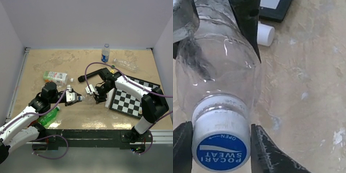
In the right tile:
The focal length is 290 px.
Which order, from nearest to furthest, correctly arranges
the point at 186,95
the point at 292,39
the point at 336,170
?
the point at 186,95, the point at 336,170, the point at 292,39

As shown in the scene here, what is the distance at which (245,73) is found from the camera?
0.17 metres

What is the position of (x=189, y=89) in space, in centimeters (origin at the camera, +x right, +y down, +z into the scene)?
(-4.0, 0.1, 16.2)

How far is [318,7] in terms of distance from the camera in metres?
0.39

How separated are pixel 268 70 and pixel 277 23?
0.236 feet

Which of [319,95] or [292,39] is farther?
[292,39]

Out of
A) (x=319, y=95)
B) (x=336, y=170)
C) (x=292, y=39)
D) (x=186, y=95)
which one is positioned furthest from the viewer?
(x=292, y=39)

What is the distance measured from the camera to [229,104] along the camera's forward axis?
5.97 inches

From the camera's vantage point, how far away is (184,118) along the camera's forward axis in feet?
1.18

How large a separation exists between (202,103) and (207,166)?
0.03m

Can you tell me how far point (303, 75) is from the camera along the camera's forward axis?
0.35m

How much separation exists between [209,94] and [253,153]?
46 mm

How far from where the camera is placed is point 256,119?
13.43 inches

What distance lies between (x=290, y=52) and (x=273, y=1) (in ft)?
0.24

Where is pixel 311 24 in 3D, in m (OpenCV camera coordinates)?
(0.067, -0.081, 0.380)

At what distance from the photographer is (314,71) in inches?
13.84

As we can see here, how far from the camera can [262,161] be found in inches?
3.92

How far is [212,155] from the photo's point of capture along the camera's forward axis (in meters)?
0.14

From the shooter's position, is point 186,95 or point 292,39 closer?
point 186,95

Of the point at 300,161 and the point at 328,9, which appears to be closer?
the point at 300,161

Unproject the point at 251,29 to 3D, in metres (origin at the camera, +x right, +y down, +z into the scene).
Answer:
(-0.006, -0.045, 0.223)

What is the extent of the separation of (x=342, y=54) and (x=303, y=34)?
0.06 meters

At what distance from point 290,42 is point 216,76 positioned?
22.8 centimetres
